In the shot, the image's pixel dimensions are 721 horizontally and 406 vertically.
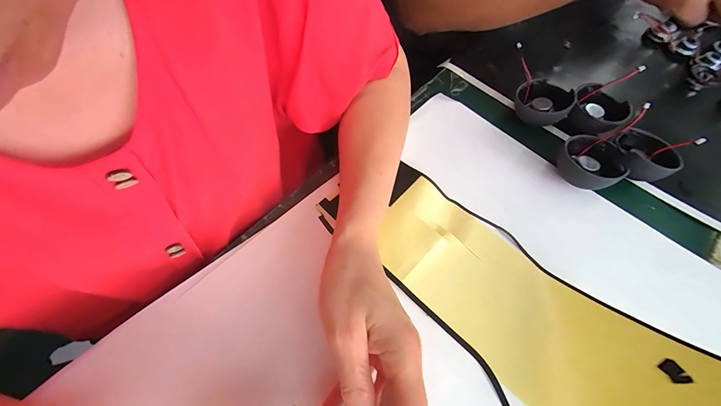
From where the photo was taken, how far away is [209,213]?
0.258m

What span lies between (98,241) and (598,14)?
0.717 m

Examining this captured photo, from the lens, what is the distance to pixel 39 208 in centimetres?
18.5

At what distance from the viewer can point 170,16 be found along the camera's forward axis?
17.1 centimetres

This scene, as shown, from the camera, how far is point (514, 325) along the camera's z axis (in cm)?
26.8

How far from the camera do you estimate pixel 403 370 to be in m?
0.185

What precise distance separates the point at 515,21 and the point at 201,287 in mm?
477

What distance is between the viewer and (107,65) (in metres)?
0.164

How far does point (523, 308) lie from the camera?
10.68 inches

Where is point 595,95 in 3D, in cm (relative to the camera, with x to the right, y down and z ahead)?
(28.6, -13.1, 37.3)

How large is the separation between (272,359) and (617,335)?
0.927 ft

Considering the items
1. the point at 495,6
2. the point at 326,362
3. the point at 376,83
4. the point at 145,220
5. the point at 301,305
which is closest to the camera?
the point at 145,220

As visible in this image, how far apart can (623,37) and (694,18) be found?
216mm

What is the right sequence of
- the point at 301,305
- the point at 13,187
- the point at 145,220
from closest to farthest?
the point at 13,187 < the point at 145,220 < the point at 301,305

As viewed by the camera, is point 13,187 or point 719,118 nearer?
point 13,187

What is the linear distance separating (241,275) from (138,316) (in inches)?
3.88

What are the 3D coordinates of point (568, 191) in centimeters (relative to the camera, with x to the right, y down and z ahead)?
(24.0, -1.3, 35.3)

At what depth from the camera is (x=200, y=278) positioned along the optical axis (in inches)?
11.53

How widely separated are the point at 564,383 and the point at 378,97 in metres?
0.296

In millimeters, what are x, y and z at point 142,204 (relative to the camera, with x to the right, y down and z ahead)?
(-154, 1, 216)

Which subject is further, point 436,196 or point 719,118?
point 719,118

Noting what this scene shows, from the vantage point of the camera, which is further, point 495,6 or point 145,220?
point 495,6

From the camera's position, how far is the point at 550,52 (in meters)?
0.445
